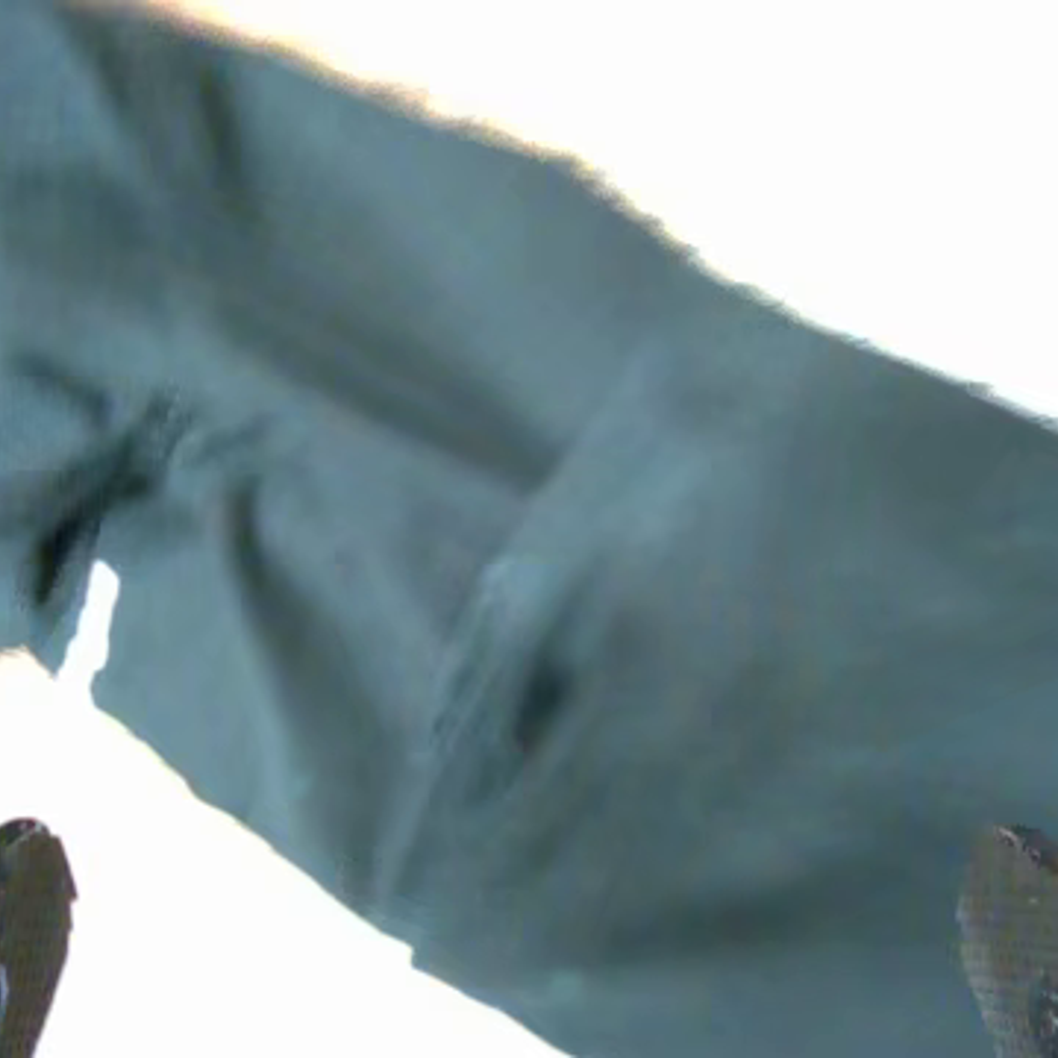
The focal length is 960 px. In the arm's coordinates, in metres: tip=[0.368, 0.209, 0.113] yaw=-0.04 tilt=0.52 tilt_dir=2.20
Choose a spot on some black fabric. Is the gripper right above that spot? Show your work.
Black fabric: at (636, 615)
Going straight down, the gripper lands at: (690, 684)
Error right in the picture ≈ -0.011 m
Error up in the picture ≈ 0.014 m
Picture right, in the arm's axes = (cos(yaw), sin(yaw)) = (cos(-0.04), sin(-0.04)) = (0.999, -0.040)
Picture up, in the arm's axes = (-sin(yaw), cos(yaw)) = (0.040, 0.999)
Move = error right * picture right + error up * picture up = -0.011 * (0.999, -0.040) + 0.014 * (0.040, 0.999) = (-0.010, 0.014) m
New position = tip + move = (0.368, 0.209) + (-0.010, 0.014) = (0.358, 0.223) m
Length of the move = sqrt((-0.010)^2 + 0.014^2) = 0.017 m
Lined up (within 0.02 m)? 0.017 < 0.02, so yes
